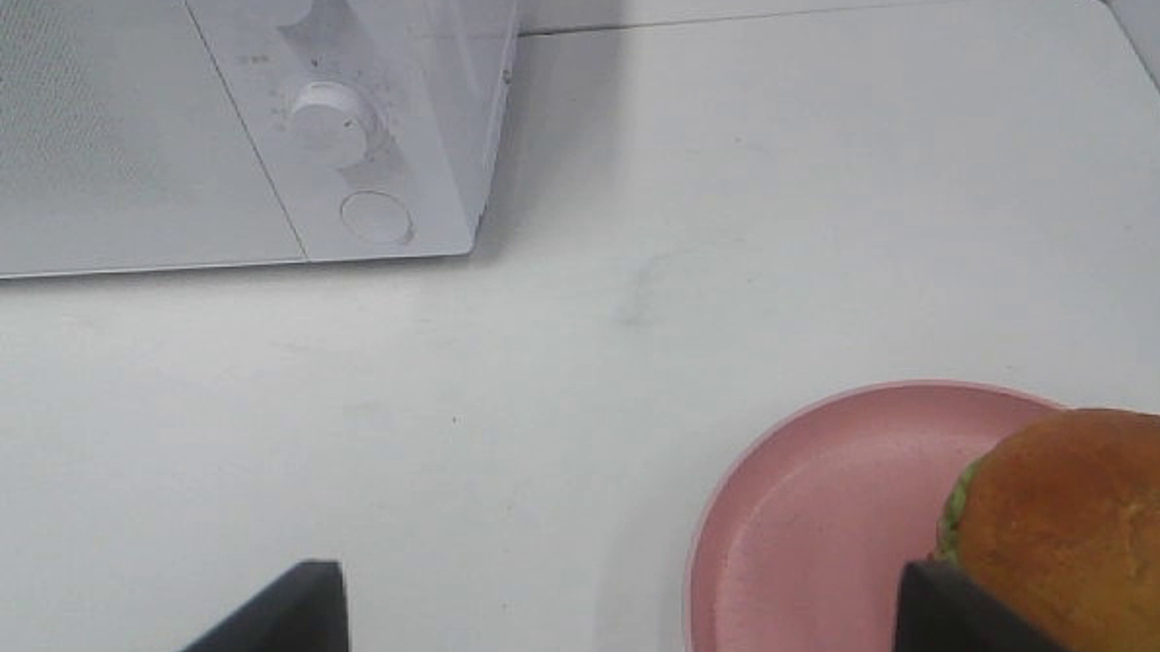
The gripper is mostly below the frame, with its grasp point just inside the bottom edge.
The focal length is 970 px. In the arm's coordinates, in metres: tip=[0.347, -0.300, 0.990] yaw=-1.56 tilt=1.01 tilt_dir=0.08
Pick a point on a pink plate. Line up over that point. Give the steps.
Pink plate: pixel (818, 588)
Where the gripper would land: below the picture
Error right in the picture ≈ 0.059 m
Error up in the picture ≈ 0.118 m
Picture right, in the arm's axes = (cos(yaw), sin(yaw)) = (cos(-1.56), sin(-1.56)) = (0.011, -1.000)
Picture up, in the arm's axes = (-sin(yaw), cos(yaw)) = (1.000, 0.011)
Move = error right × picture right + error up × picture up = 0.059 × (0.011, -1.000) + 0.118 × (1.000, 0.011) = (0.119, -0.058) m
New position = tip + move = (0.347, -0.300) + (0.119, -0.058) = (0.466, -0.358) m
Distance to move = √(0.119² + (-0.058)²) = 0.132 m
Lined up before the move (within 0.02 m)? 0.132 ≥ 0.02, so no
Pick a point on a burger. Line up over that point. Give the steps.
Burger: pixel (1110, 549)
Where the gripper would land: below the picture
Error right in the picture ≈ 0.132 m
Error up in the picture ≈ 0.085 m
Picture right, in the arm's axes = (cos(yaw), sin(yaw)) = (cos(-1.56), sin(-1.56)) = (0.011, -1.000)
Picture up, in the arm's axes = (-sin(yaw), cos(yaw)) = (1.000, 0.011)
Move = error right × picture right + error up × picture up = 0.132 × (0.011, -1.000) + 0.085 × (1.000, 0.011) = (0.086, -0.131) m
New position = tip + move = (0.347, -0.300) + (0.086, -0.131) = (0.433, -0.431) m
Distance to move = √(0.086² + (-0.131)²) = 0.157 m
Lined up before the move (within 0.02 m)? 0.157 ≥ 0.02, so no
